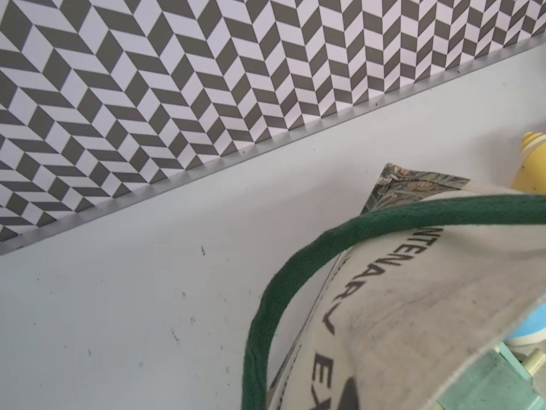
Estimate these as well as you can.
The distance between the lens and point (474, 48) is 52.9 centimetres.
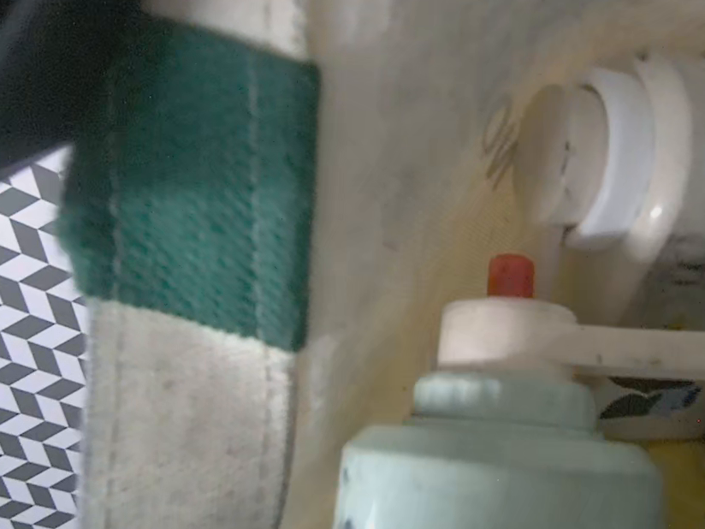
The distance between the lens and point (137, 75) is 7.3 centimetres.
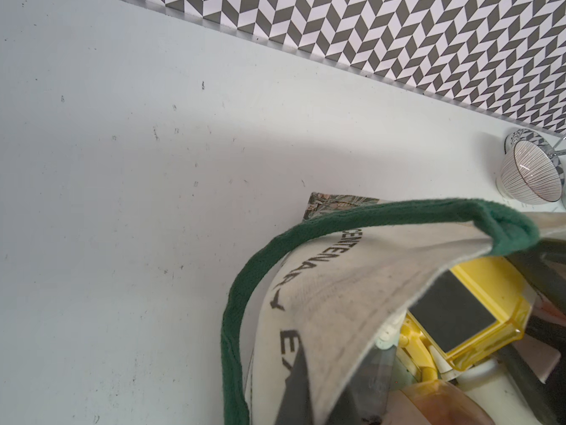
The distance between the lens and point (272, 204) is 35.5 centimetres.
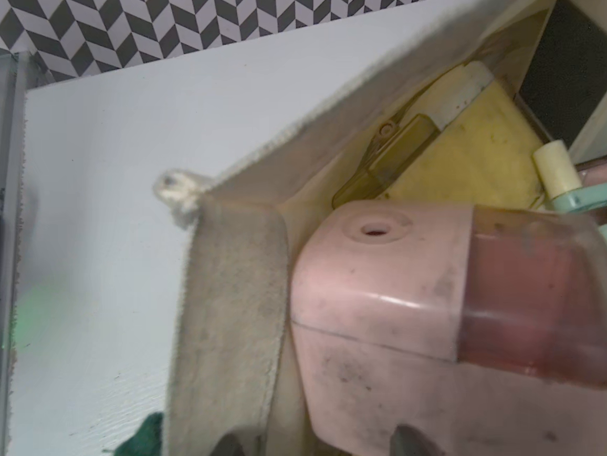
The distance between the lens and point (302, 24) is 49.0 centimetres.
